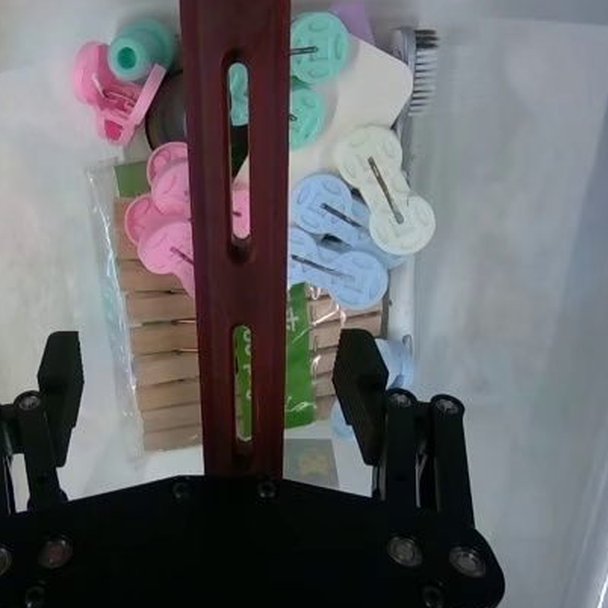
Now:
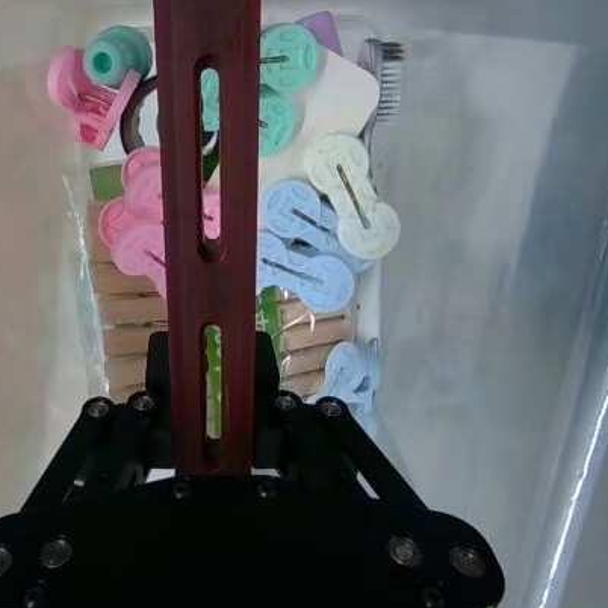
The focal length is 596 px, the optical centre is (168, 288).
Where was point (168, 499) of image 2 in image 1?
on the gripper
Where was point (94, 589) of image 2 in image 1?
on the gripper
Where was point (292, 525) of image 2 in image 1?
on the gripper
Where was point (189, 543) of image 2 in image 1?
on the gripper
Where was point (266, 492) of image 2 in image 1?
on the gripper
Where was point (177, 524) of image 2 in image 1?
on the gripper
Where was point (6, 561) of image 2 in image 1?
on the gripper
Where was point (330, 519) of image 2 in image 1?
on the gripper
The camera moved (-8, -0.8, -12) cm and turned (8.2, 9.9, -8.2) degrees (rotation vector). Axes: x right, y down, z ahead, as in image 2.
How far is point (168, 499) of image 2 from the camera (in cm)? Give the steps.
In image 1: it moves with the camera, so can't triangulate
Estimated depth ~ 12.0 cm
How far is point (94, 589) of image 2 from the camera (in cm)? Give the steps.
In image 1: it moves with the camera, so can't triangulate
Estimated depth ~ 10.2 cm
